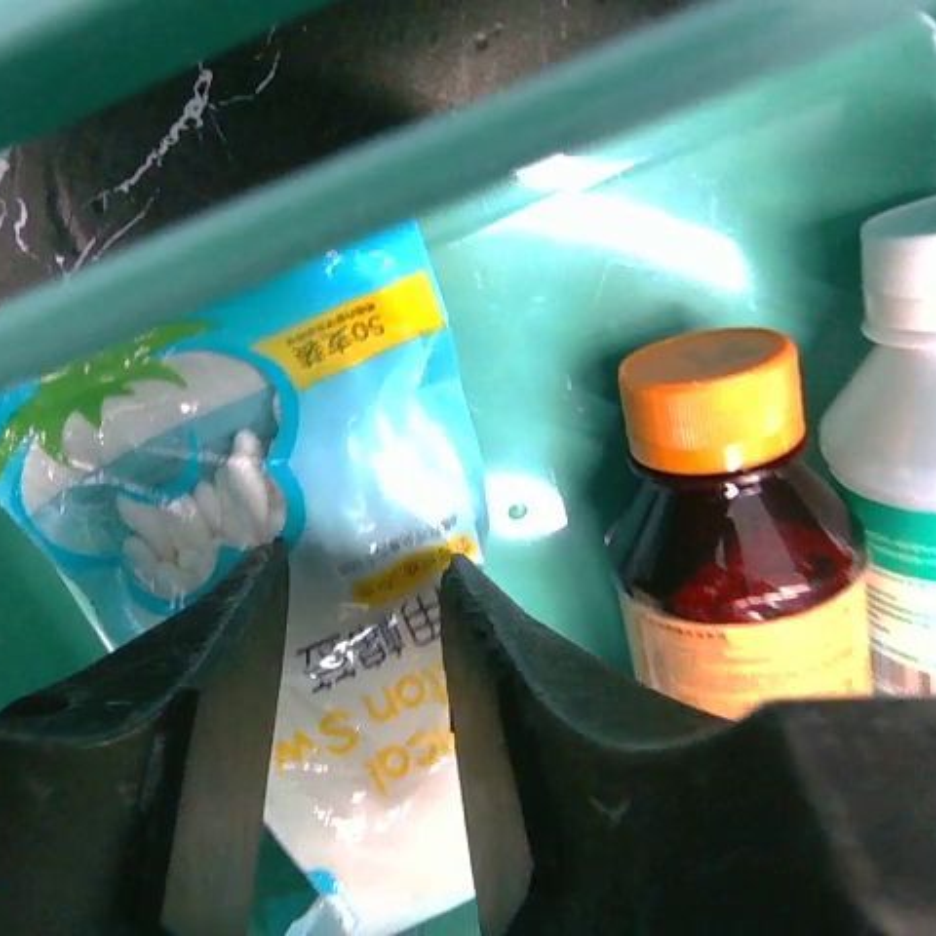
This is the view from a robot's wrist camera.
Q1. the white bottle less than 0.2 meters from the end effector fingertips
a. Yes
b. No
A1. a. Yes

